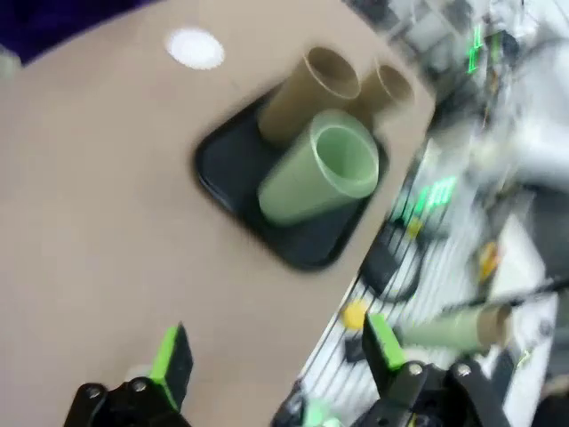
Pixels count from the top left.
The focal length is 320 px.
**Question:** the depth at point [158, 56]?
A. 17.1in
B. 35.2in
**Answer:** A

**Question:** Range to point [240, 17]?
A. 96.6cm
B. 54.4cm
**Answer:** B

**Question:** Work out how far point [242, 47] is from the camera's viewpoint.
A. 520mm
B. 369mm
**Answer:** A

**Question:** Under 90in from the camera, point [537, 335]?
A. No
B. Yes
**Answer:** B

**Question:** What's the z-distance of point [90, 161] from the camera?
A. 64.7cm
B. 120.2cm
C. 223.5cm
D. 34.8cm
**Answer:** D

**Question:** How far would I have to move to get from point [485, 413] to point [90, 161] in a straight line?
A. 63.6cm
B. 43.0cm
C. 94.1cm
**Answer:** B

